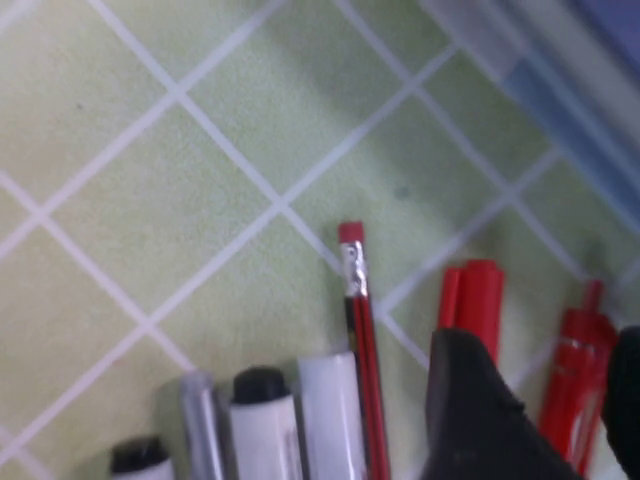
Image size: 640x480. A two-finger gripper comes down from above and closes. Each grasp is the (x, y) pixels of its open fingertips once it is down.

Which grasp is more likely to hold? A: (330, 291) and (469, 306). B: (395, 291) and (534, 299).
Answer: B

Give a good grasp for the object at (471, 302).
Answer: [[417, 268], [522, 331]]

